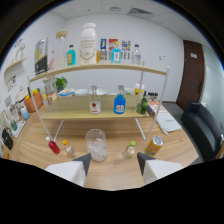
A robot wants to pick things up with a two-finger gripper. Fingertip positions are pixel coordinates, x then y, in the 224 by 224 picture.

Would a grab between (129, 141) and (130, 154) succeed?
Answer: Yes

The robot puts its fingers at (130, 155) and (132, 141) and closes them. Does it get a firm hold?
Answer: No

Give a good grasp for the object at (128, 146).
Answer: [[124, 144], [135, 153]]

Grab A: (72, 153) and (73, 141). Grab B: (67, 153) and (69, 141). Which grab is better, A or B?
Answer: B

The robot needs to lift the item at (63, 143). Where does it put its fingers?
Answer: [[62, 148], [73, 146]]

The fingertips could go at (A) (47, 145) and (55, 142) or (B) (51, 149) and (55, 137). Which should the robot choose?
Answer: A

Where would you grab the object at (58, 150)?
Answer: [[45, 143], [57, 143]]

